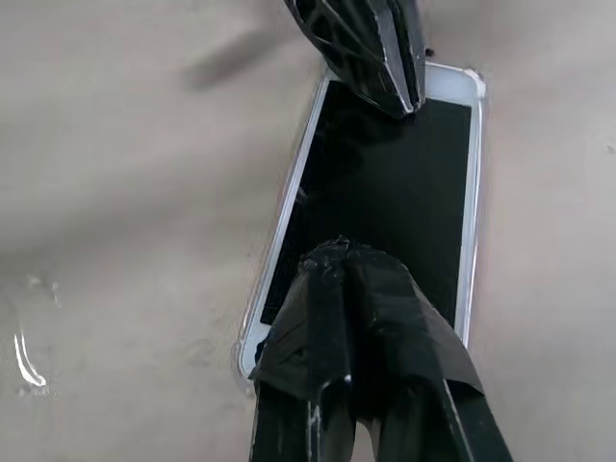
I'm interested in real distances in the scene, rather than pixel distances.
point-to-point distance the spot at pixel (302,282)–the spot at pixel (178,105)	9.1cm.
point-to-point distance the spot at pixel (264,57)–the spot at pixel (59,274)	10.0cm.
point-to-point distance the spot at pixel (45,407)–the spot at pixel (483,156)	14.9cm.
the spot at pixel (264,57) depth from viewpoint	13.9cm.
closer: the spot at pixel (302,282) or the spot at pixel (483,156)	The spot at pixel (302,282).
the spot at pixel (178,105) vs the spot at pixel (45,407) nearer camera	The spot at pixel (45,407).
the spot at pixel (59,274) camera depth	11.3cm.
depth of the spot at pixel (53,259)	11.5cm.
